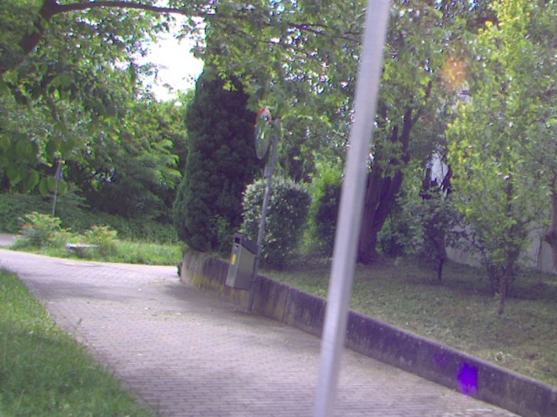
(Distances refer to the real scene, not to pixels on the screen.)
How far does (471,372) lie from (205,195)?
30.9 feet

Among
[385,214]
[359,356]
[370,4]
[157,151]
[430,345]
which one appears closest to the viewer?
[370,4]

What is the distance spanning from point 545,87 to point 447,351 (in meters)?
3.09

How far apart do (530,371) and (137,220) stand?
2751 centimetres

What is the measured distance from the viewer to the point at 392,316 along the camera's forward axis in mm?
9345

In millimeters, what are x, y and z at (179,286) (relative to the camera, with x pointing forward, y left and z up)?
(15678, 1960, -1574)

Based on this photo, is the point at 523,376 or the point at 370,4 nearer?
the point at 370,4

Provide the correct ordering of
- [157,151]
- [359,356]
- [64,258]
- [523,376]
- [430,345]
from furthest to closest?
[157,151], [64,258], [359,356], [430,345], [523,376]

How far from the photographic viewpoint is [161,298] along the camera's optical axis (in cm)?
1319

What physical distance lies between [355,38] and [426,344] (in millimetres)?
6344

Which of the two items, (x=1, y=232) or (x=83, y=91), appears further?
(x=1, y=232)

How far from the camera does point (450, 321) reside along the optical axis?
9.02 m

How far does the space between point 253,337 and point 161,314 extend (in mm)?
1917

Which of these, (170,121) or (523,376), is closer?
(523,376)

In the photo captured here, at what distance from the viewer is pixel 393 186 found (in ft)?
48.5

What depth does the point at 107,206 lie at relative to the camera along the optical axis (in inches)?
1291

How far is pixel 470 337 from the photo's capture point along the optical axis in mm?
8334

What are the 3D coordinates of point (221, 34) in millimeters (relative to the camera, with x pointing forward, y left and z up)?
(7339, 508, 1600)

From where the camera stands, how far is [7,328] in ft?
25.4

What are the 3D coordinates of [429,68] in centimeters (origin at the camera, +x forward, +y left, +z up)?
(670, -140, 126)

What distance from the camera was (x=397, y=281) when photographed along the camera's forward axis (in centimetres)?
1224

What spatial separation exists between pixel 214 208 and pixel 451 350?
9.02 m

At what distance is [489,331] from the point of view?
8.59 meters
